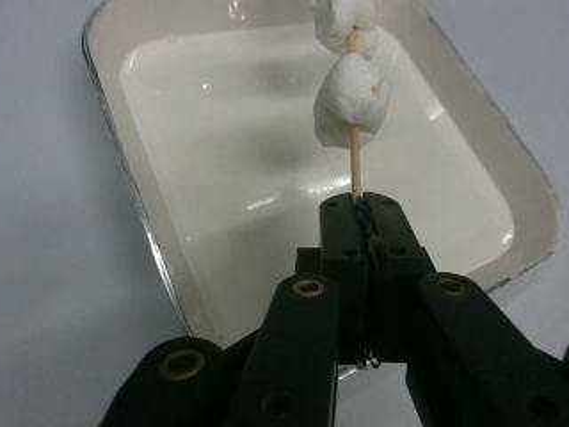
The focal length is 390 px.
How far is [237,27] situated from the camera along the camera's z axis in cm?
17.1

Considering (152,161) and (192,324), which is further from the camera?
(152,161)

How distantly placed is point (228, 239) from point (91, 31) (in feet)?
0.272

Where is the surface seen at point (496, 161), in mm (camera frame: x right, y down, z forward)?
(93, -23, 162)

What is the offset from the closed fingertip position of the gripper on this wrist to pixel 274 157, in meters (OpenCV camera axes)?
(-0.024, -0.029, 0.037)

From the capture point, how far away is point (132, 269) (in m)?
0.123

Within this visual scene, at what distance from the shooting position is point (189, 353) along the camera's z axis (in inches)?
2.48

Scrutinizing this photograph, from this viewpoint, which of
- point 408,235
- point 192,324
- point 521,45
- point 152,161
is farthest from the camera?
point 521,45

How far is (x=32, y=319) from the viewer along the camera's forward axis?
112 mm

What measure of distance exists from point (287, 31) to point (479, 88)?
0.299ft

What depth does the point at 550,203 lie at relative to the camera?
14.6 centimetres

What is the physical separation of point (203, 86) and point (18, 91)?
0.203ft

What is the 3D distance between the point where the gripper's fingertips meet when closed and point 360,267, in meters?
0.034

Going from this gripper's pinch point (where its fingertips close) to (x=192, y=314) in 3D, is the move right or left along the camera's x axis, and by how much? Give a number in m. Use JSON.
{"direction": "left", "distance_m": 0.046}

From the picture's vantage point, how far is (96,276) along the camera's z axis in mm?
120

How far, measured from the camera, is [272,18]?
175mm

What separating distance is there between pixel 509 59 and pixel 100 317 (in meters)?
0.237

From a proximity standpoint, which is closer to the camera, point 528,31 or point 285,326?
point 285,326

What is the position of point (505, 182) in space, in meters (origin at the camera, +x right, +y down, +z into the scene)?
(0.097, -0.014, 0.160)

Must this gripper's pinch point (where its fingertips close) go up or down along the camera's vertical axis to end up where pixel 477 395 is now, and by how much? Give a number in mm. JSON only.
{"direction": "down", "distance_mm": 16}

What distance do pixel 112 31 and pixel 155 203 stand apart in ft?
0.223

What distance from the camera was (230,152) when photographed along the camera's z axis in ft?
0.479

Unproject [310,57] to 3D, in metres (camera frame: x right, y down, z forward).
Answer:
(0.012, -0.071, 0.175)

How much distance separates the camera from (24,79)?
144mm

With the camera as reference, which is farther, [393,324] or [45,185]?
[45,185]

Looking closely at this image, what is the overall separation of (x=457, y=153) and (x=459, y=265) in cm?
5.4

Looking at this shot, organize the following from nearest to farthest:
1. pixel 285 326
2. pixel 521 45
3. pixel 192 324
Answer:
pixel 285 326
pixel 192 324
pixel 521 45
